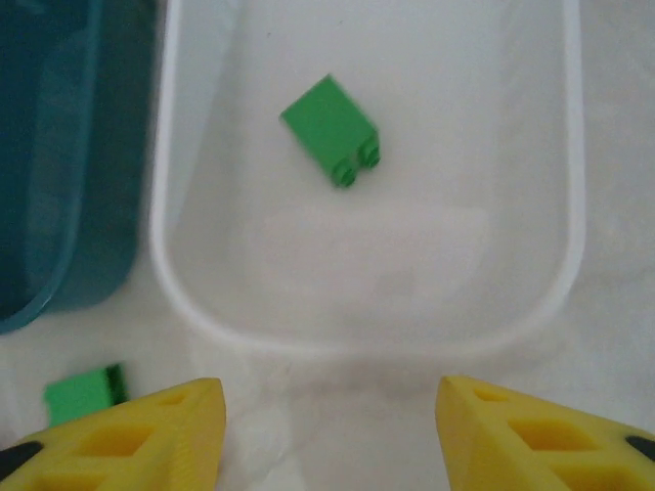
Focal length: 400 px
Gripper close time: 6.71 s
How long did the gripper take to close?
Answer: 6.71 s
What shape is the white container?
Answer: It looks rectangular with rounded corners.
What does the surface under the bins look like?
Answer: It is pale with faint, blotchy marbling.
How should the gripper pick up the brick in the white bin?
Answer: Grip it gently by opposite sides.
What's the z-distance of the small green brick near (331,130) from the camera? Measure in inches. Answer in a sentence.
Answer: The range from the camera to the small green brick near (331,130) is 7.4 inches.
